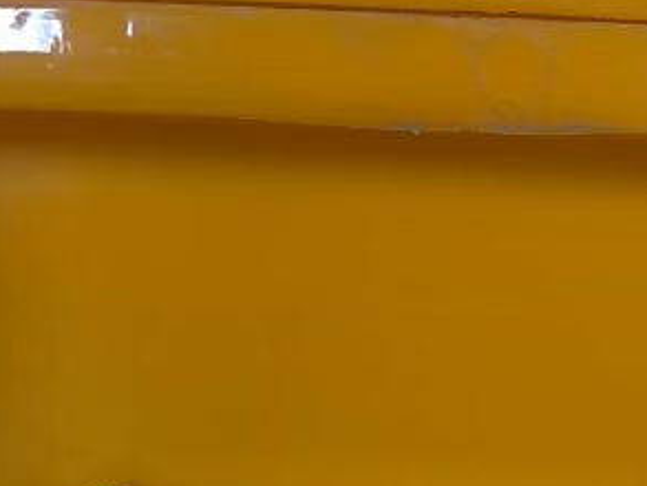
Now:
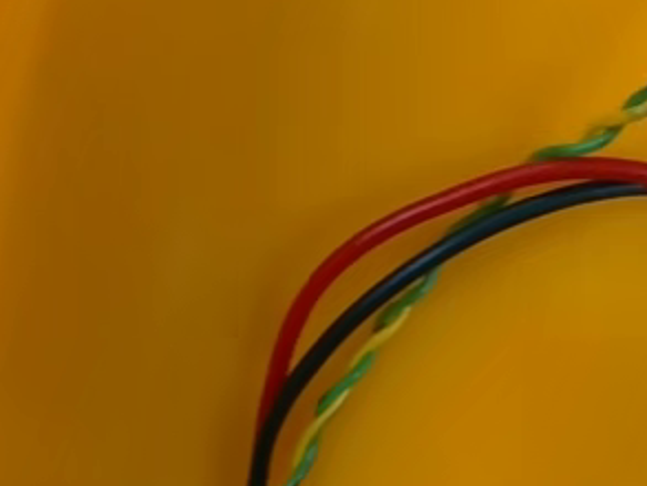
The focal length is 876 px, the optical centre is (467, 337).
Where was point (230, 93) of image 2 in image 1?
out of view
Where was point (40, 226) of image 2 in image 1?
out of view
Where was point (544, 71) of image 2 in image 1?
out of view
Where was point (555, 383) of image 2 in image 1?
out of view
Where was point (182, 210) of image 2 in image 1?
out of view
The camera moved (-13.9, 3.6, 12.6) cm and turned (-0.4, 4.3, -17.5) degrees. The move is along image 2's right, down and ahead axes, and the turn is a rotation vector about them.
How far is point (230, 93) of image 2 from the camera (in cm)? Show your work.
Same point in image 1: out of view, so can't triangulate
Estimated depth ≈ 7.9 cm
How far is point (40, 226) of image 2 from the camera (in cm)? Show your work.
Same point in image 1: out of view, so can't triangulate
Estimated depth ≈ 8.3 cm
